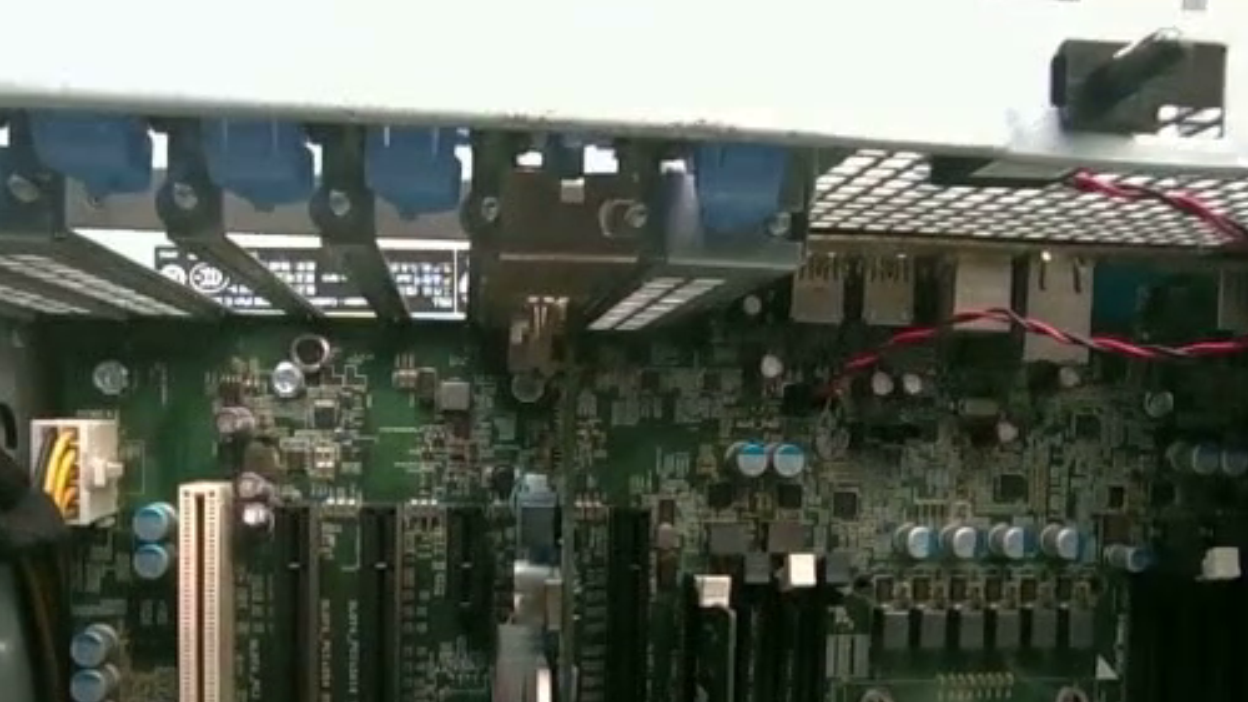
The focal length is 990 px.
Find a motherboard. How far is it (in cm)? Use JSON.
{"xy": [742, 578], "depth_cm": 23.8}
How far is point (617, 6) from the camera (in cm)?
9.4
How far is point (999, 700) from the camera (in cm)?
26.2
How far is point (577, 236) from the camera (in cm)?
13.5
